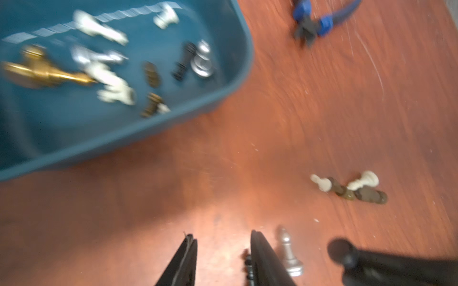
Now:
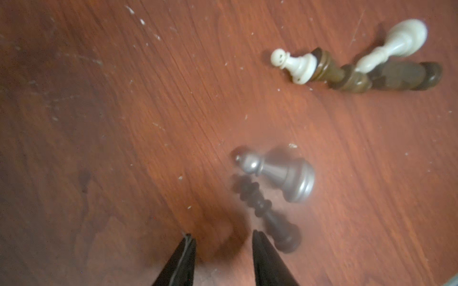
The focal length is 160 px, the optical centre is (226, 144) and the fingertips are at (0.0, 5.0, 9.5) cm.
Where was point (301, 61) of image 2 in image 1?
[324, 181]
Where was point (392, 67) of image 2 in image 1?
[364, 190]
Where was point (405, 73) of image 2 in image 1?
[370, 194]
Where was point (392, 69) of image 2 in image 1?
[365, 191]
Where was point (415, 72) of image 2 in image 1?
[375, 195]
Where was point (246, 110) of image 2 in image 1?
[295, 198]
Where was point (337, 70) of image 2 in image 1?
[339, 187]
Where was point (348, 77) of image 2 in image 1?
[345, 192]
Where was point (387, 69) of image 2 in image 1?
[362, 191]
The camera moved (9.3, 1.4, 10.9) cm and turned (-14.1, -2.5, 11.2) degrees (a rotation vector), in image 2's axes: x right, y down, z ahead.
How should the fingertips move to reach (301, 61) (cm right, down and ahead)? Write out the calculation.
In image 1: (324, 181)
Lens distortion: small, but non-square pixels can throw off triangulation
Depth ~ 9.2 cm
Right of the camera ~ 4.3 cm
Down from the camera ~ -4.5 cm
Offset = (right, down, depth) - fingertips = (4.3, -4.5, 9.2) - (0.0, 5.0, 9.5) = (4.3, -9.5, -0.3) cm
Between the fingers? no
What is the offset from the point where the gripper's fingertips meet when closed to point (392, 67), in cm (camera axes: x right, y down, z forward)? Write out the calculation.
In image 1: (364, 190)
Lens distortion: small, but non-square pixels can throw off triangulation
Depth ~ 10.2 cm
Right of the camera ~ 10.6 cm
Down from the camera ~ -4.6 cm
Offset = (right, down, depth) - fingertips = (10.6, -4.6, 10.2) - (0.0, 5.0, 9.5) = (10.6, -9.6, 0.7) cm
Between the fingers? no
